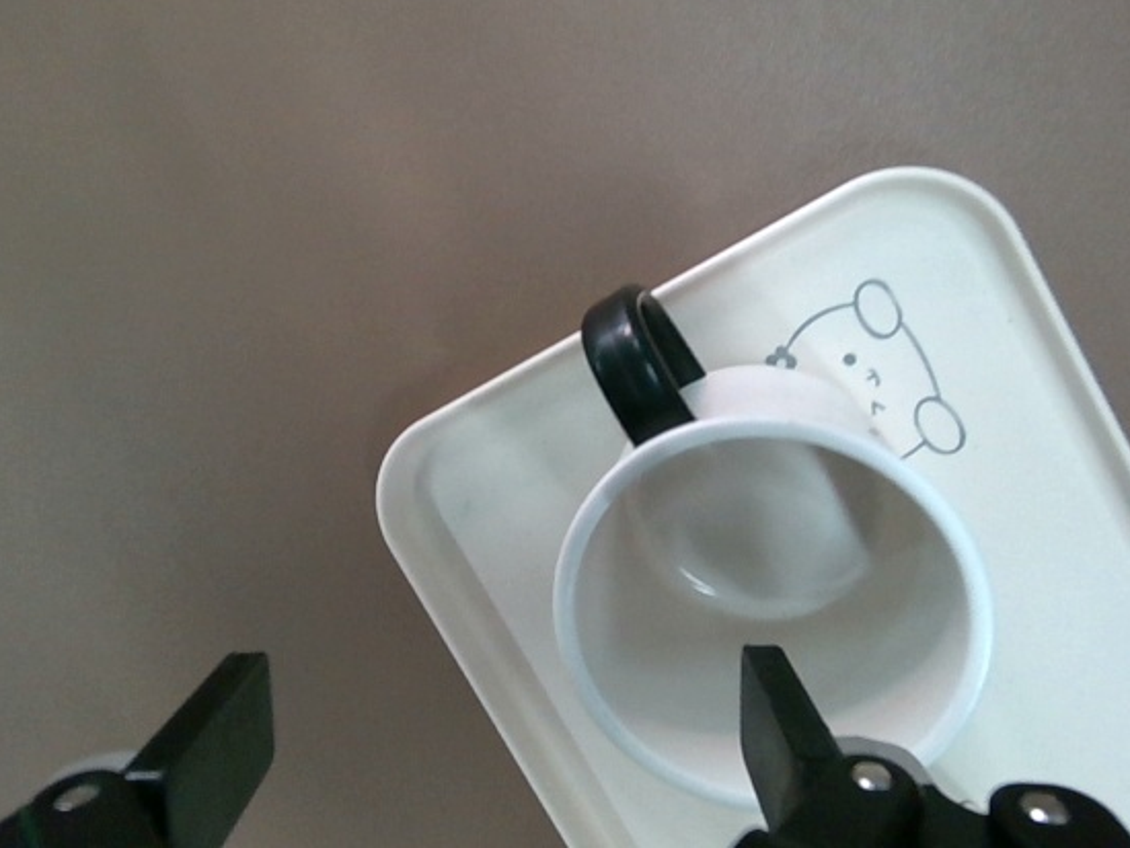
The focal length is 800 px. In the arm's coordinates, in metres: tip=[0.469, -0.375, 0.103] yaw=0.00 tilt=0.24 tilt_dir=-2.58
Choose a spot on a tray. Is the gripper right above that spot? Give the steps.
Tray: pixel (1048, 335)
Going straight down, the gripper lands at: (595, 482)
Gap right in the picture ≈ 0.134 m
Gap up in the picture ≈ 0.053 m
Picture right, in the arm's axes = (cos(yaw), sin(yaw)) = (cos(0.00), sin(0.00)) = (1.000, 0.000)
Picture up, in the arm's axes = (-sin(yaw), cos(yaw)) = (0.000, 1.000)
Move = gap right · picture right + gap up · picture up = 0.134 · (1.000, 0.000) + 0.053 · (0.000, 1.000) = (0.134, 0.053) m
Target = tip + move = (0.469, -0.375) + (0.134, 0.053) = (0.603, -0.322) m
Distance to move = √(0.134² + 0.053²) = 0.144 m
Lined up (within 0.02 m)? 0.144 ≥ 0.02, so no
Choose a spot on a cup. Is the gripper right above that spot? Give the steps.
Cup: pixel (771, 582)
Going straight down, the gripper lands at: (595, 482)
Gap right in the picture ≈ 0.058 m
Gap up in the picture ≈ -0.030 m
Picture right, in the arm's axes = (cos(yaw), sin(yaw)) = (cos(0.00), sin(0.00)) = (1.000, 0.000)
Picture up, in the arm's axes = (-sin(yaw), cos(yaw)) = (0.000, 1.000)
Move = gap right · picture right + gap up · picture up = 0.058 · (1.000, 0.000) + (-0.030) · (0.000, 1.000) = (0.058, -0.030) m
Target = tip + move = (0.469, -0.375) + (0.058, -0.030) = (0.527, -0.405) m
Distance to move = √(0.058² + (-0.030)²) = 0.065 m
Lined up (within 0.02 m)? 0.065 ≥ 0.02, so no
